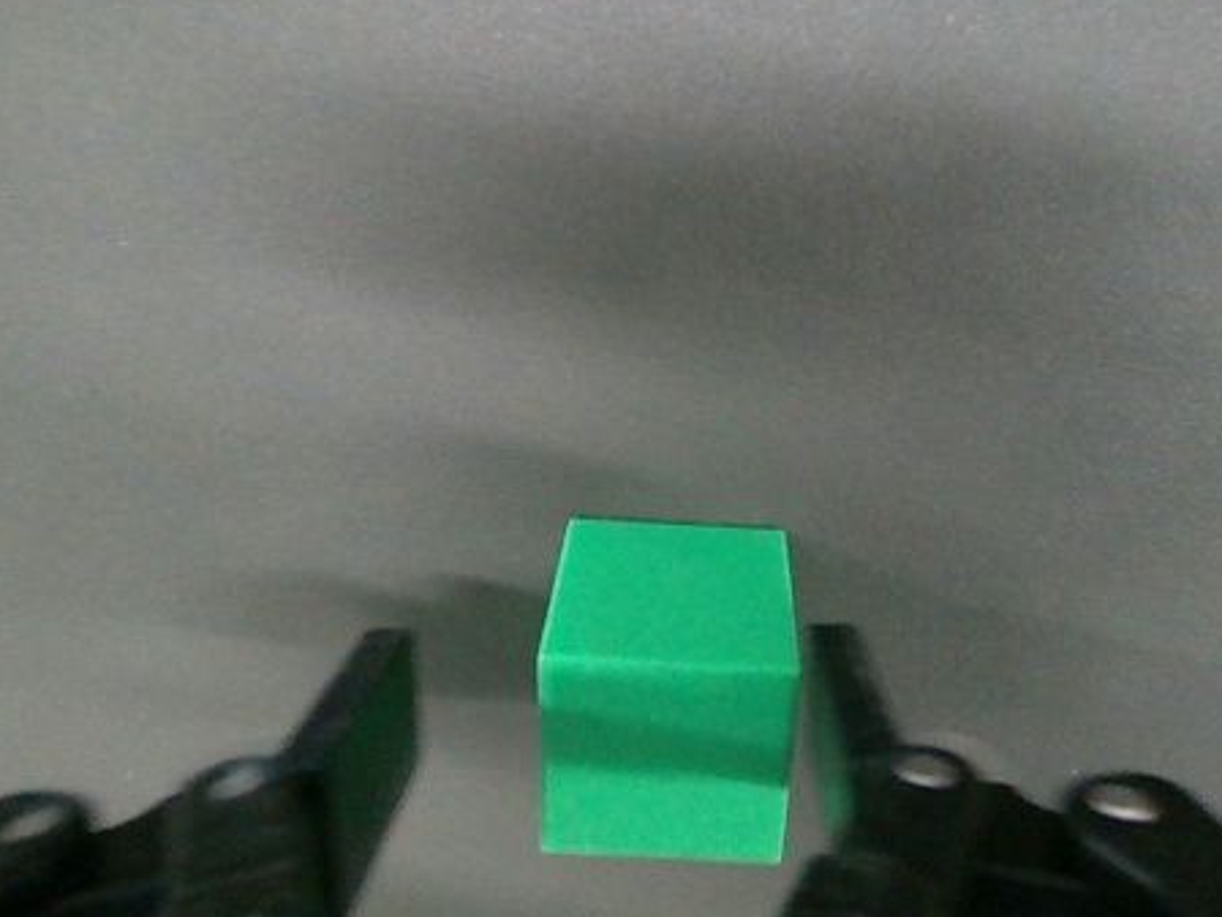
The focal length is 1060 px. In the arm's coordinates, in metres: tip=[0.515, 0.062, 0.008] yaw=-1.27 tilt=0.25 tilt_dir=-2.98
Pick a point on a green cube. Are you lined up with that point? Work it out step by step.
Green cube: at (668, 651)
Spot straight below the gripper: (614, 723)
Error right in the picture ≈ 0.010 m
Error up in the picture ≈ 0.024 m
Picture right, in the arm's axes = (cos(yaw), sin(yaw)) = (cos(-1.27), sin(-1.27)) = (0.296, -0.955)
Picture up, in the arm's axes = (-sin(yaw), cos(yaw)) = (0.955, 0.296)
Move = error right × picture right + error up × picture up = 0.010 × (0.296, -0.955) + 0.024 × (0.955, 0.296) = (0.026, -0.002) m
Goal = tip + move = (0.515, 0.062) + (0.026, -0.002) = (0.541, 0.060) m
Distance to move = √(0.026² + (-0.002)²) = 0.026 m
Lined up (within 0.02 m)? 0.026 ≥ 0.02, so no
